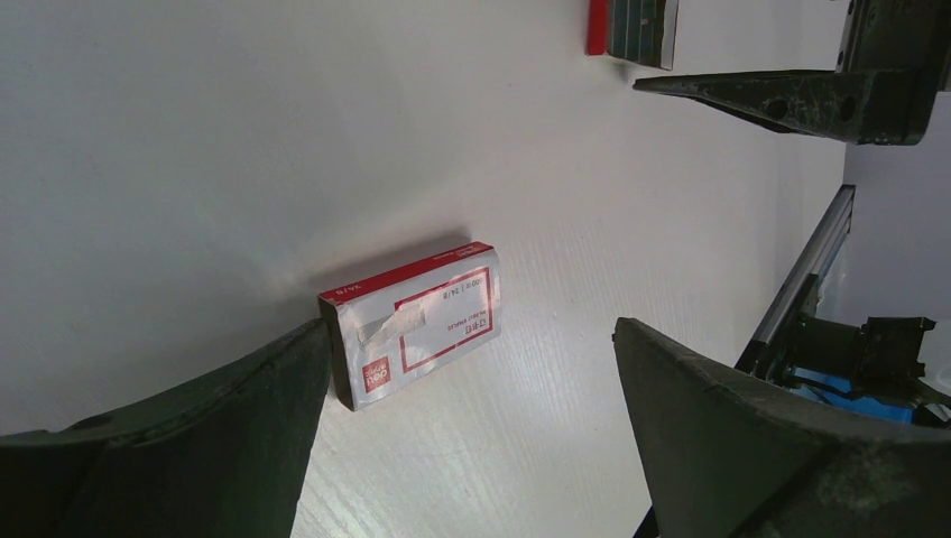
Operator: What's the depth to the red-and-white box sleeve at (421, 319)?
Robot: Approximately 6.4 inches.
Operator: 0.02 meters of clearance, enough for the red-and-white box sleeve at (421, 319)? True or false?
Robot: False.
